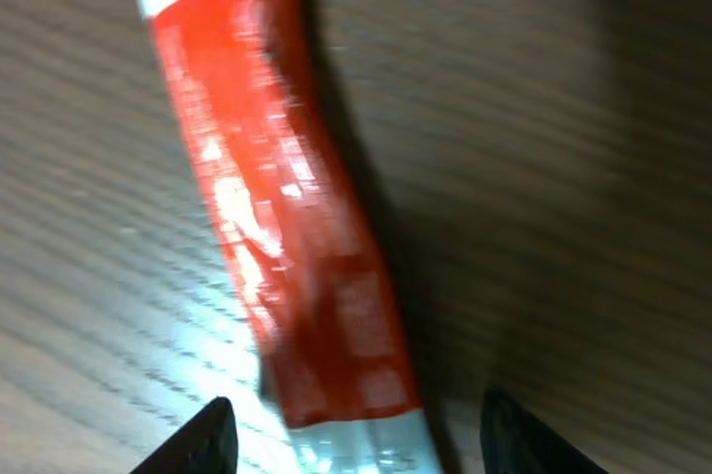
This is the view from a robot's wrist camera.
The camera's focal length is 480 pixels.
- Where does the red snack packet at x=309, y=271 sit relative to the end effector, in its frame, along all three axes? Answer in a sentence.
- I'd say 0.7 cm left, 3.3 cm up and 0.7 cm forward.
